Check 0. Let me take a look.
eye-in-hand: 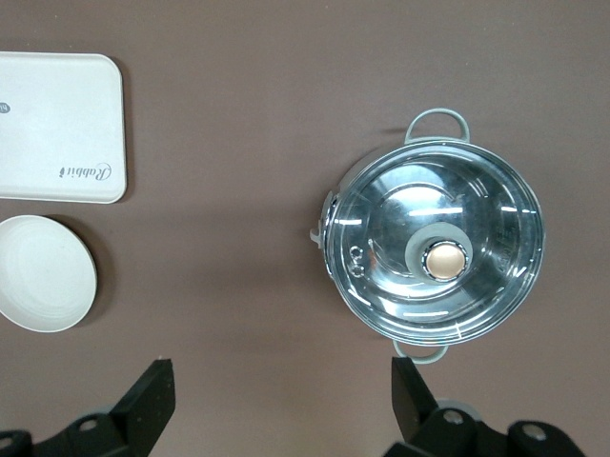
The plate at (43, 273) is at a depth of 61.2 centimetres.
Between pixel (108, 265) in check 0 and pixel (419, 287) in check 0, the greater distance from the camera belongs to pixel (108, 265) in check 0.
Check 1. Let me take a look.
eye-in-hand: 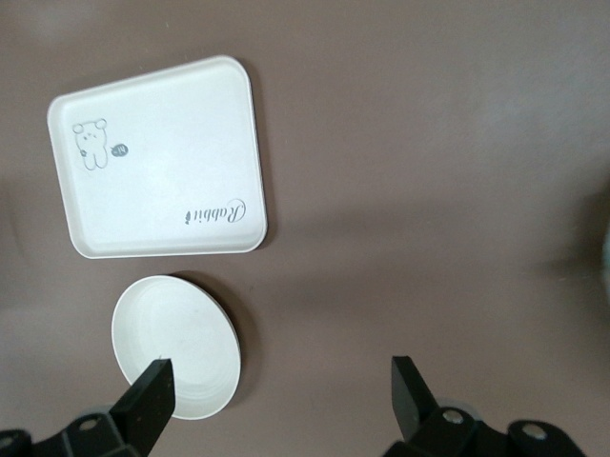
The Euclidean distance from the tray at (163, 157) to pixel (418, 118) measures 30.3 centimetres.
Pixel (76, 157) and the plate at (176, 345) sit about 29.3 centimetres from each other.
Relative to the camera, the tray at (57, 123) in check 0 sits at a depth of 56.4 centimetres.
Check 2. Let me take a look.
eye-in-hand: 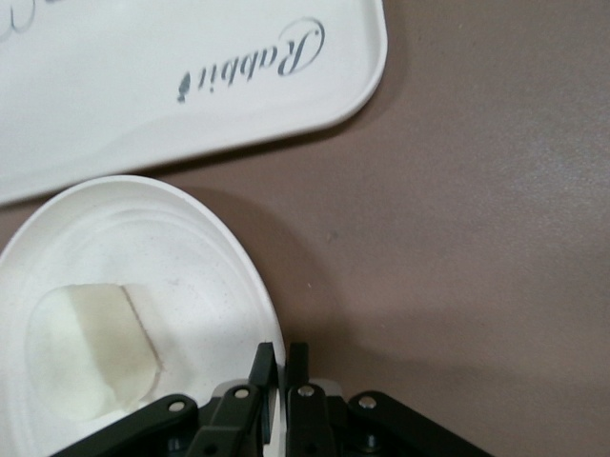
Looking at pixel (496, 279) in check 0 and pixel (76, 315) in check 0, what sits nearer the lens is pixel (496, 279) in check 0.
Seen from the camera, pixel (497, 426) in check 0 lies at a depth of 59.2 centimetres.
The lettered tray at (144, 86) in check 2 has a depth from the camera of 21.2 centimetres.
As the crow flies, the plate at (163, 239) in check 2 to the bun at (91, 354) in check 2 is 6.4 centimetres.
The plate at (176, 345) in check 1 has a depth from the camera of 49.6 centimetres.
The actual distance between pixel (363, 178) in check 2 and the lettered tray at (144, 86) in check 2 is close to 14.1 centimetres.
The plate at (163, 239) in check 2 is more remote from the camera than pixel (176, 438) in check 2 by 8.6 centimetres.
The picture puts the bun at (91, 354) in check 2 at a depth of 17.6 centimetres.
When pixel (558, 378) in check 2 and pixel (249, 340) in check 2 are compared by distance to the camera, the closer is pixel (558, 378) in check 2.
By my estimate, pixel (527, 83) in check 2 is 15.3 centimetres from the camera.
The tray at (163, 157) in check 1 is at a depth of 45.5 centimetres.
